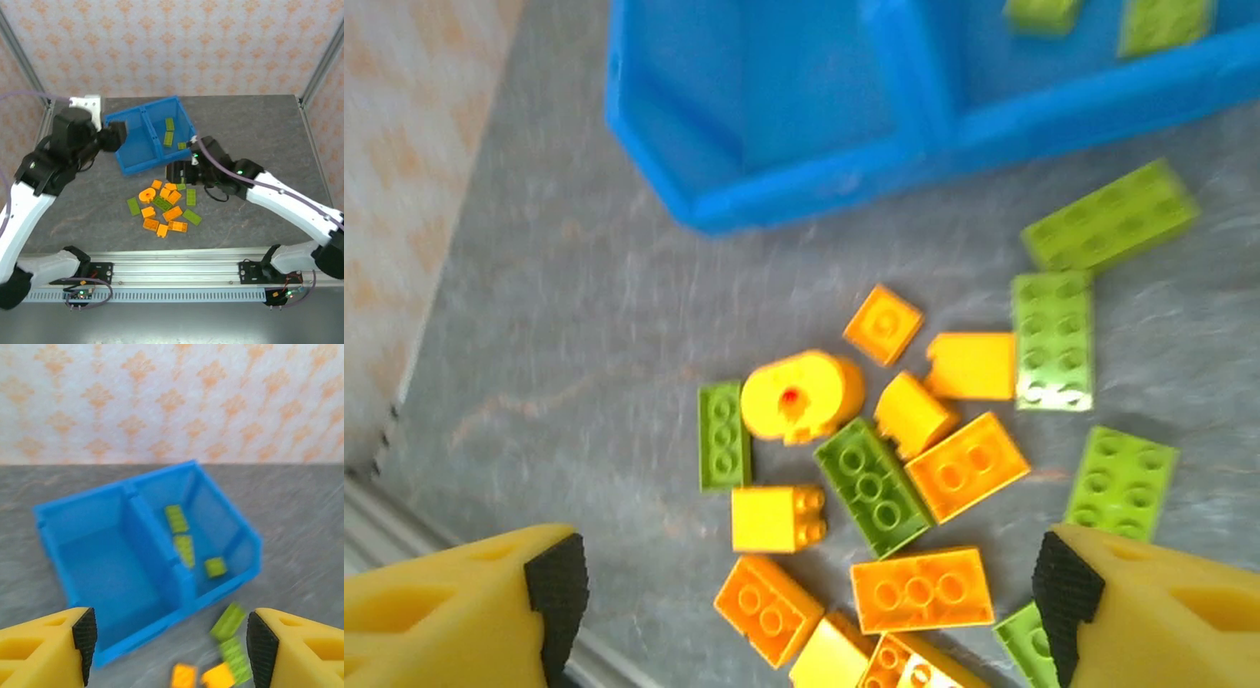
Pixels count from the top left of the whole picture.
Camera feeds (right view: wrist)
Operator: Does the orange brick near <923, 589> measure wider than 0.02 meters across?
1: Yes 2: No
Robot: 1
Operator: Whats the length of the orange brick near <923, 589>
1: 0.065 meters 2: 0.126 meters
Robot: 1
